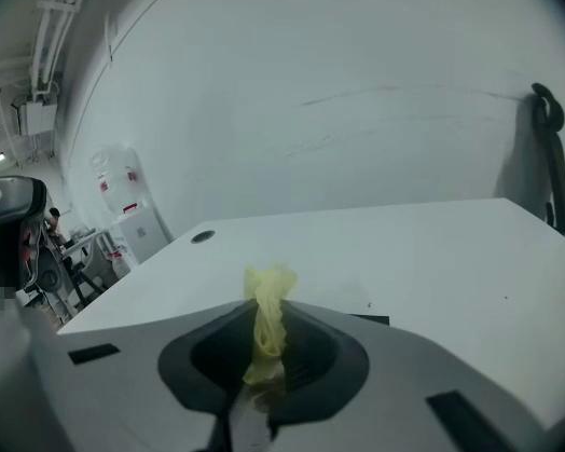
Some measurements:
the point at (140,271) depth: 11.8 in
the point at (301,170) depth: 23.3 in
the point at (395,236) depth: 9.1 in
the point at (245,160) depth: 24.9 in
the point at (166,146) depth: 27.9 in
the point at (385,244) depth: 8.8 in
